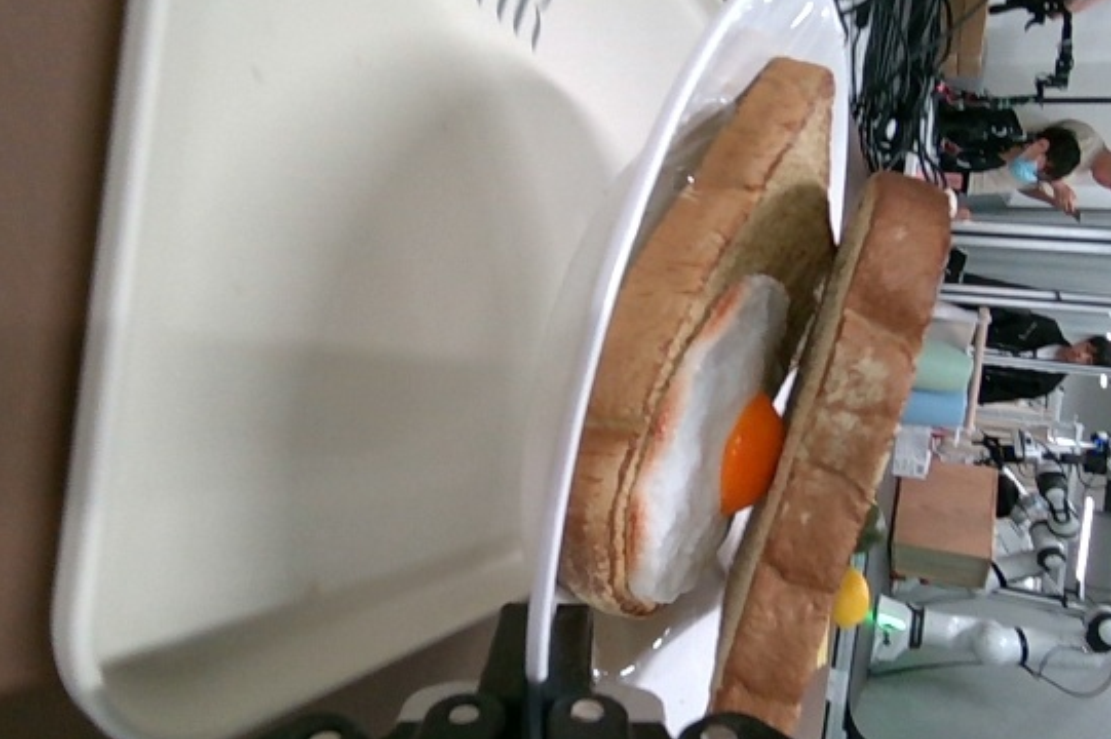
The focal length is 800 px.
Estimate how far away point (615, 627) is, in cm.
21.1
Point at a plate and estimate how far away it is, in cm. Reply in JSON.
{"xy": [781, 13], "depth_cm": 19.0}
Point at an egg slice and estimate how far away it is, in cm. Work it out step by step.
Pixel: (680, 526)
Endpoints: (654, 603), (746, 277)
Apparent span = √((746 − 654)² + (603 − 277)²) = 339 px
Real span ≈ 8.5 cm
Distance = focal length × real span / apparent span = 800 × 8.5 / 339 = 20.1 cm
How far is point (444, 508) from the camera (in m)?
0.24
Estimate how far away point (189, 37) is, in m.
0.15
